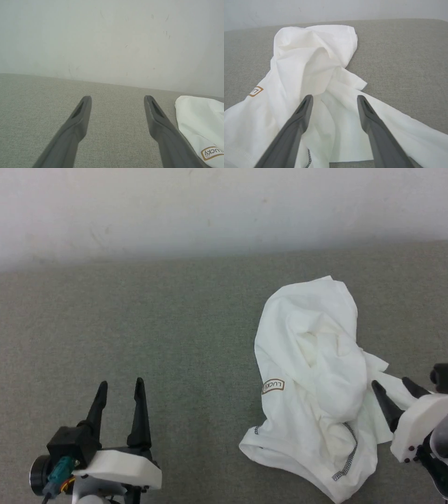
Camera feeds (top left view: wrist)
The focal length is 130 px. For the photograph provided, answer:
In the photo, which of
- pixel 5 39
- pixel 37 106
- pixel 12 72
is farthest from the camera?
pixel 12 72

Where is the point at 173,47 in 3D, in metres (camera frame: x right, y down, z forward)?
(0.279, -0.164, 0.584)

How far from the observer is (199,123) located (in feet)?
0.917

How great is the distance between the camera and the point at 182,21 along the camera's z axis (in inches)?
20.86

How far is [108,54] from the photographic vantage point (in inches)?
23.46

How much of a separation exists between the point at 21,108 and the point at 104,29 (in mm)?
398

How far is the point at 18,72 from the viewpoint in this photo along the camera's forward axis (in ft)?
2.059

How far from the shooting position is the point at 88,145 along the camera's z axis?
0.792 ft

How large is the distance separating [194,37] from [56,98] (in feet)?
1.959

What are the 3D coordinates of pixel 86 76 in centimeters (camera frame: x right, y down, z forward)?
(-12.1, -3.8, 64.5)

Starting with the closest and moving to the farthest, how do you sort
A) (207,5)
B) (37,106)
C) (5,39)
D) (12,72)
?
(37,106) < (207,5) < (5,39) < (12,72)

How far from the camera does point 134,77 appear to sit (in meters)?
0.656

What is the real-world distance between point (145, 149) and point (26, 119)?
24.1 centimetres

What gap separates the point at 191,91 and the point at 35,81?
2.376 ft

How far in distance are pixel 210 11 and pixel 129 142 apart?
0.615m

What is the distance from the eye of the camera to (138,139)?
264 millimetres

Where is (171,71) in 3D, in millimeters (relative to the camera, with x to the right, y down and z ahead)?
(293, -59, 645)

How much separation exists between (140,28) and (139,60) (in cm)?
14.3

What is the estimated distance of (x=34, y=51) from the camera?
0.582m

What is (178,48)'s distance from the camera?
0.588 m

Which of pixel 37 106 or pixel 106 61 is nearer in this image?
pixel 37 106

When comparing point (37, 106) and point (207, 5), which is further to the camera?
point (207, 5)

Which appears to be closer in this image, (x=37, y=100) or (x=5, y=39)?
(x=37, y=100)
